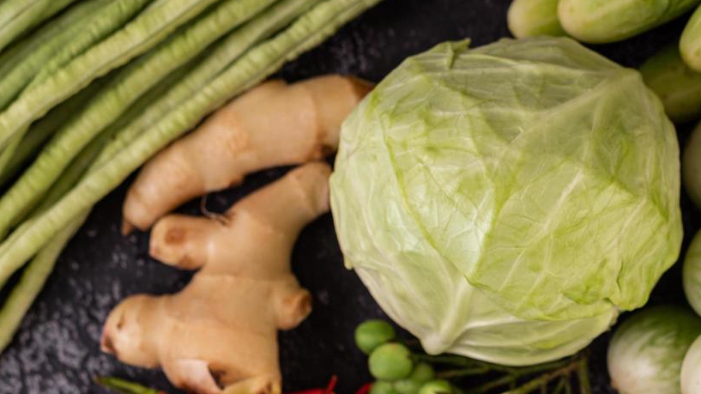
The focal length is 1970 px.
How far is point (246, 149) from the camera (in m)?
0.828
